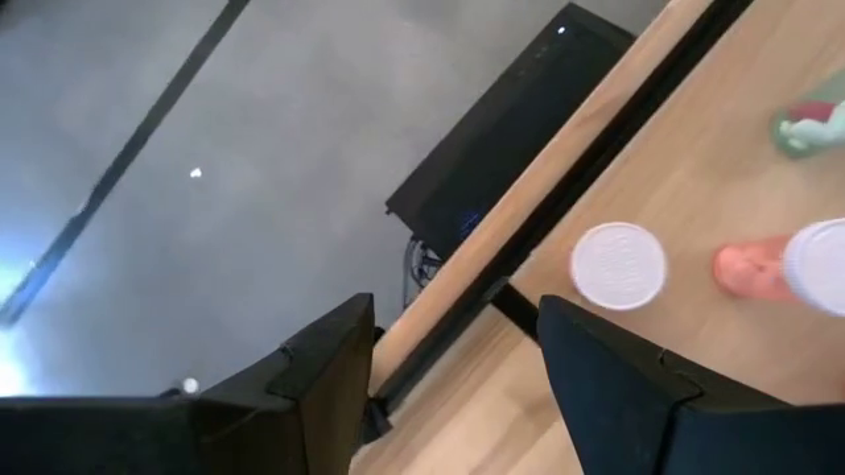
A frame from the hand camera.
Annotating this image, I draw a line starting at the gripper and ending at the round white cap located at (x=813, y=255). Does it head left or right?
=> Right.
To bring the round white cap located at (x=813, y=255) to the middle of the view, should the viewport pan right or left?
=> Right.
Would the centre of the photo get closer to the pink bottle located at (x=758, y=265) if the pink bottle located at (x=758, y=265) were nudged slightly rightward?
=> No.
